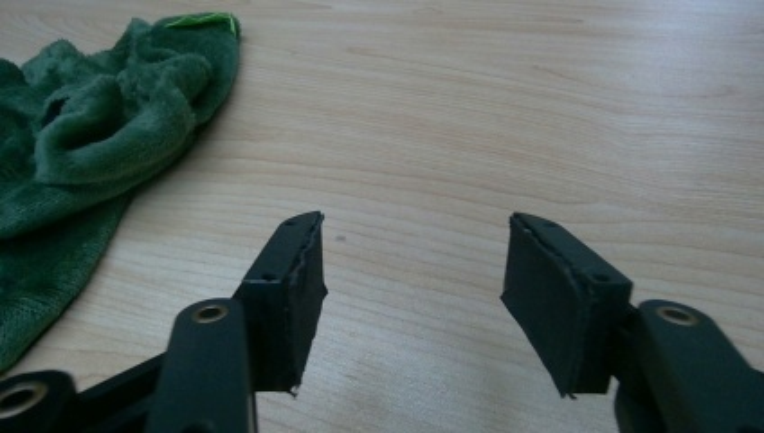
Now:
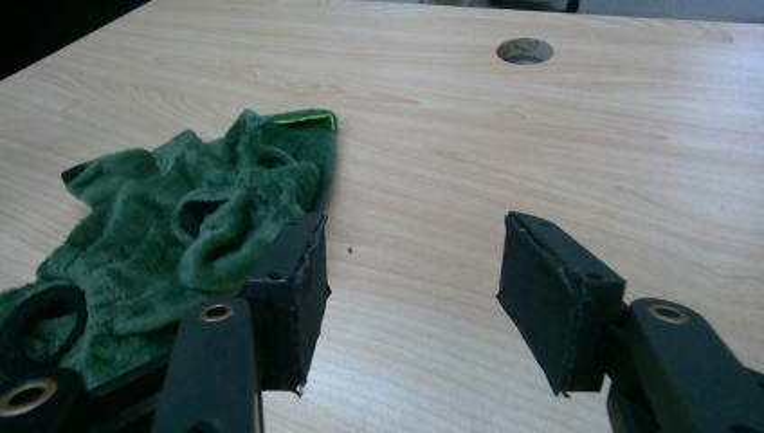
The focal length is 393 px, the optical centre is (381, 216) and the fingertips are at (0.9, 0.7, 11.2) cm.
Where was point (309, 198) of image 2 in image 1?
[194, 87]
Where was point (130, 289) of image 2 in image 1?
out of view
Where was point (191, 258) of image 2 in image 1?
[42, 148]
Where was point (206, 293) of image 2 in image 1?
[68, 188]
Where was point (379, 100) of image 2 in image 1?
[288, 7]
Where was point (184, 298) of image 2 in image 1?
[41, 196]
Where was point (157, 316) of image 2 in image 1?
[6, 218]
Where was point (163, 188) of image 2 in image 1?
[26, 97]
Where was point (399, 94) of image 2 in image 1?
[309, 2]
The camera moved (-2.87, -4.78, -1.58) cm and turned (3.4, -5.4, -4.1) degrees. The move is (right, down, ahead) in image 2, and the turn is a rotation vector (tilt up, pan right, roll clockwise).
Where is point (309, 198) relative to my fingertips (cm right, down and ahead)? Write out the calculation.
Same point in image 1: (194, 87)
Lens distortion: small
With the camera's turn undone = (194, 87) rotated by (-3.4, 5.4, 4.1) degrees = (249, 106)
Shift in y = 106 - 198 = -92 px
Pixels from centre = 106 - 216 = -110 px
Depth = (focal length · move down - pixels from centre · move ahead) / shift = (393 · (-4.78) - (-110) · (-1.58)) / (-92) = (-1878.54 - 173.8) / (-92) = -2052.34 / (-92) = 22.3 cm
Right of the camera = (x - centre x) · depth / focal length = (309 - 381) · 22.3 / 393 = -4.1 cm
Down from the camera = (y - centre y) · depth / focal length = (198 - 216) · 22.3 / 393 = -1.0 cm
From the fingertips = (right, down, depth) - fingertips = (-4.1, -1.0, 22.3) - (0.9, 0.7, 11.2) = (-5.0, -1.7, 11.1) cm
Between the fingers? no
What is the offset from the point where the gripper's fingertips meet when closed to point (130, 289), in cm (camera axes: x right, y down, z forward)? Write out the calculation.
Same point in image 1: out of view, so can't triangulate
Estimated depth ≈ 20.2 cm
Right of the camera = (x - centre x) · depth / focal length = (130 - 381) · 20.2 / 393 = -12.9 cm
Down from the camera = (y - centre y) · depth / focal length = (289 - 216) · 20.2 / 393 = 3.8 cm
From the fingertips = (right, down, depth) - fingertips = (-12.9, 3.8, 20.2) - (0.9, 0.7, 11.2) = (-13.8, 3.1, 9.0) cm
Between the fingers? no
